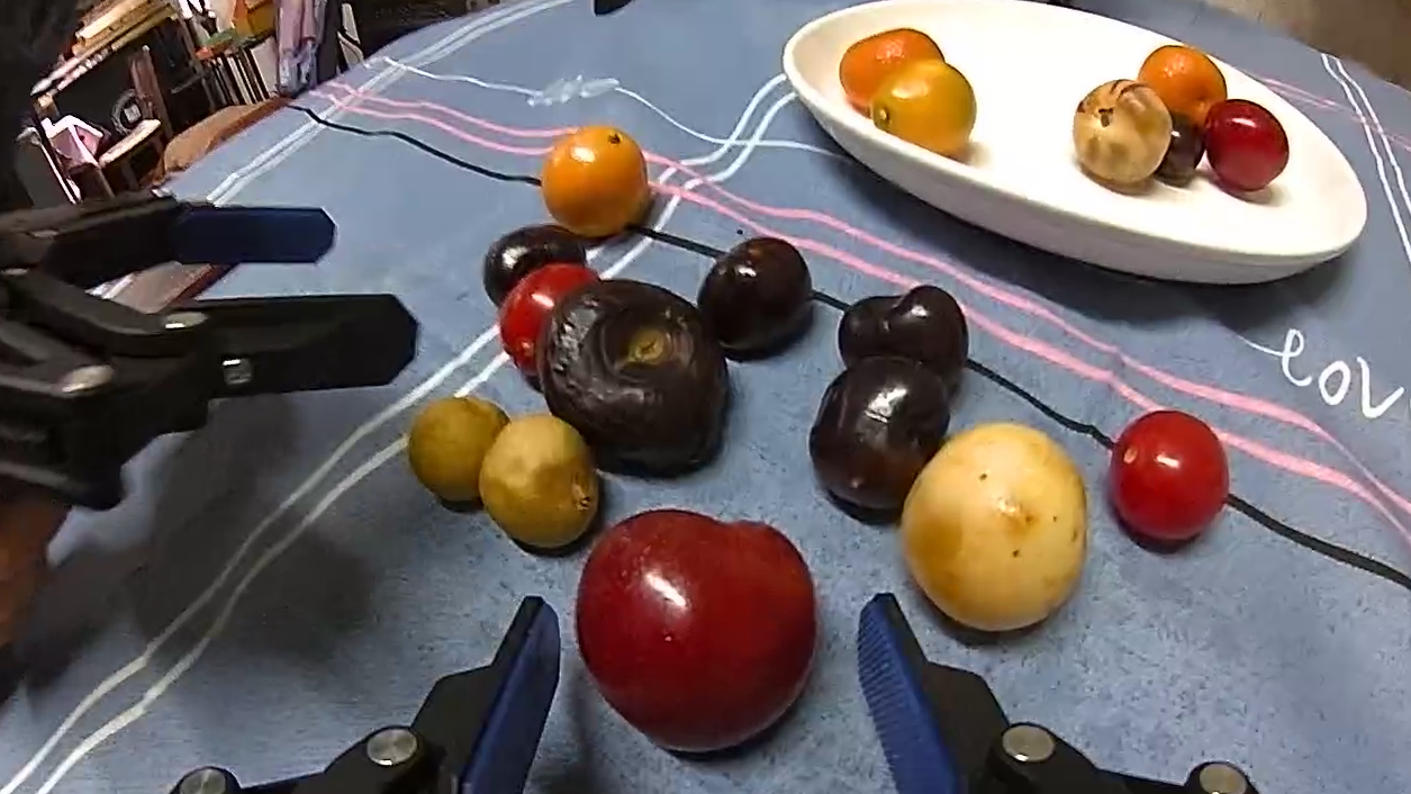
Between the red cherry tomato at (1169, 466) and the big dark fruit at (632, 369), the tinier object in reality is the red cherry tomato.
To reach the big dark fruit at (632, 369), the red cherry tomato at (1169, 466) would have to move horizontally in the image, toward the left.
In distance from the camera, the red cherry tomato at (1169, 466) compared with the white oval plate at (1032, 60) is closer.
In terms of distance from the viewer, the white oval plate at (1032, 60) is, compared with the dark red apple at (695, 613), farther.
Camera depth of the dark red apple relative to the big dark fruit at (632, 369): closer.
